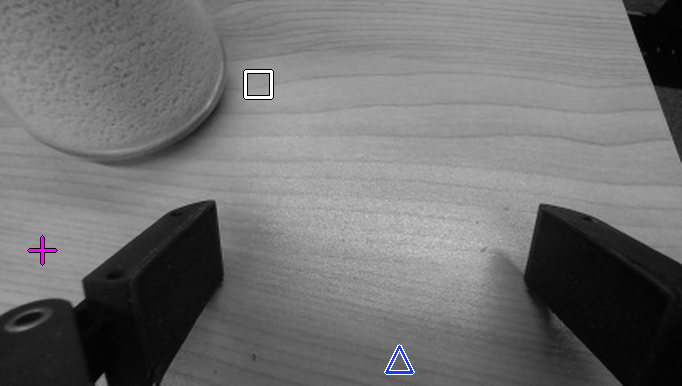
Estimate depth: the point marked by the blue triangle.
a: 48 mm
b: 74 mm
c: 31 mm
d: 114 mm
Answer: b
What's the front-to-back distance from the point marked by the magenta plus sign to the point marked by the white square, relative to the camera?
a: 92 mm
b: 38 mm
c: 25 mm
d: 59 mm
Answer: c
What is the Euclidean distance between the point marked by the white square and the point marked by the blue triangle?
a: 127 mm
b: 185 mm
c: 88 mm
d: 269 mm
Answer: c
